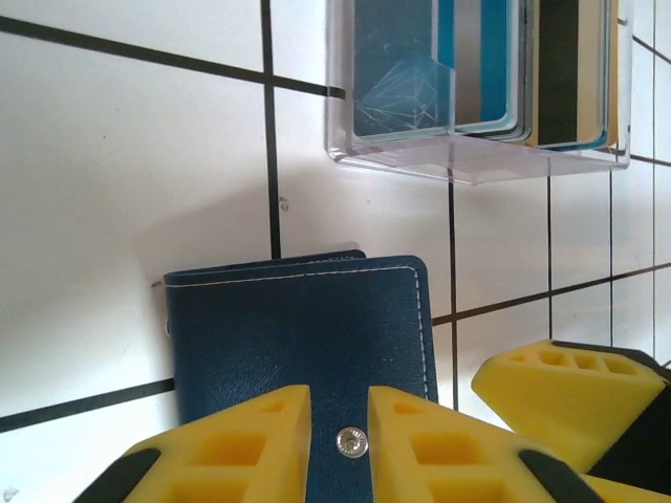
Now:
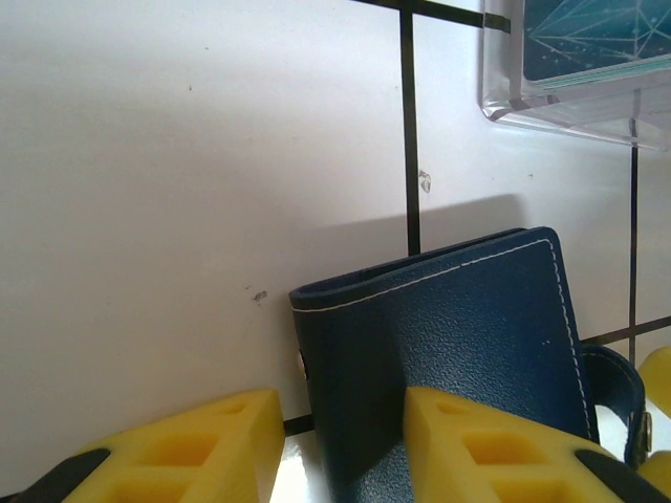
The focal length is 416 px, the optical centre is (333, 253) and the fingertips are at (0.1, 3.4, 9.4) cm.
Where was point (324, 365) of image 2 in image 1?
[187, 332]
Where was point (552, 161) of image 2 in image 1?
[384, 191]
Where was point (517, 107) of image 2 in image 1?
[350, 153]
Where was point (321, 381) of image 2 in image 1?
[185, 346]
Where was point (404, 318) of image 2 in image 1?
[266, 306]
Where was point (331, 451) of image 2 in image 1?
[186, 409]
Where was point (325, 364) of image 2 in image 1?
[190, 332]
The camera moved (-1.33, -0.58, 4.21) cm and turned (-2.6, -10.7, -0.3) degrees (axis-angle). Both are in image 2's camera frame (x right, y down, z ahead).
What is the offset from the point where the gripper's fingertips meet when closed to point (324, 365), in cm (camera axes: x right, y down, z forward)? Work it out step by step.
Same point in image 1: (187, 332)
Lens distortion: small
Without the rotation = (187, 332) rotated by (2.6, 10.7, 0.3) degrees = (270, 309)
Disparity in y = 309 - 365 = -56 px
Pixels from centre = 309 - 253 = 56 px
Depth = (focal length * move down - pixels from centre * move ahead) / disparity = (416 * (-0.58) - 56 * 4.21) / (-56) = (-241.28 - 235.76) / (-56) = -477.04 / (-56) = 8.5 cm
Right of the camera = (x - centre x) * depth / focal length = (324 - 333) * 8.5 / 416 = -0.2 cm
Down from the camera = (y - centre y) * depth / focal length = (365 - 253) * 8.5 / 416 = 2.3 cm
Offset = (right, down, depth) - fingertips = (-0.2, 2.3, 8.5) - (0.1, 3.4, 9.4) = (-0.3, -1.1, -0.9) cm
Between the fingers? maybe
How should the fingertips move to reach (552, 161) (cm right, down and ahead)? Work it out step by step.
Same point in image 1: (384, 191)
Lens distortion: small
Without the rotation = (384, 191) rotated by (2.6, 10.7, 0.3) degrees = (467, 169)
Disparity in x = 467 - 552 = -85 px
Pixels from centre = 467 - 333 = 134 px
Depth = (focal length * move right - pixels from centre * move ahead) / disparity = (416 * (-1.33) - 134 * 4.21) / (-85) = (-553.28 - 564.14) / (-85) = -1117.42 / (-85) = 13.1 cm
Right of the camera = (x - centre x) * depth / focal length = (552 - 333) * 13.1 / 416 = 6.9 cm
Down from the camera = (y - centre y) * depth / focal length = (161 - 253) * 13.1 / 416 = -2.9 cm
Offset = (right, down, depth) - fingertips = (6.9, -2.9, 13.1) - (0.1, 3.4, 9.4) = (6.8, -6.3, 3.7) cm
Between the fingers? no
